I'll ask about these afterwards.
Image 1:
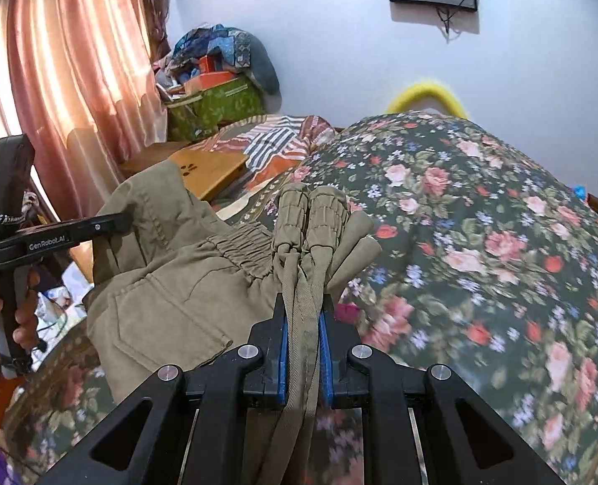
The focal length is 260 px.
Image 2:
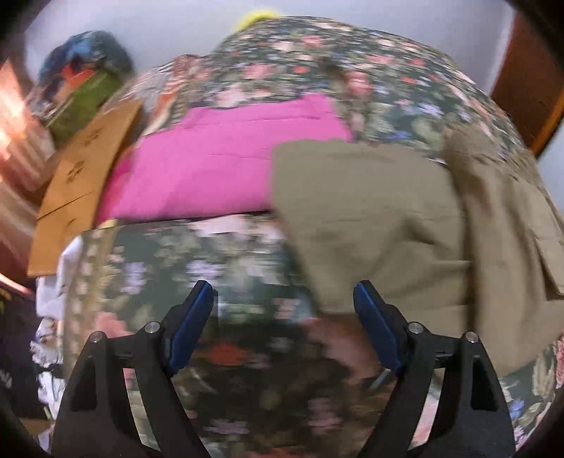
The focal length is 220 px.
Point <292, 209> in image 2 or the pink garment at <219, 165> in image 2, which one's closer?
point <292, 209> in image 2
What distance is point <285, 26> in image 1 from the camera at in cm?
104.7
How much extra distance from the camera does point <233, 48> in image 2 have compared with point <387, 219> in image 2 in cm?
25.7
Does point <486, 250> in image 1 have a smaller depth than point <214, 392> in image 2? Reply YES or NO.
NO
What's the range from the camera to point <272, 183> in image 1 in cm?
52.5
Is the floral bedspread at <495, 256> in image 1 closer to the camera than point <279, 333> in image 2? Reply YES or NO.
NO
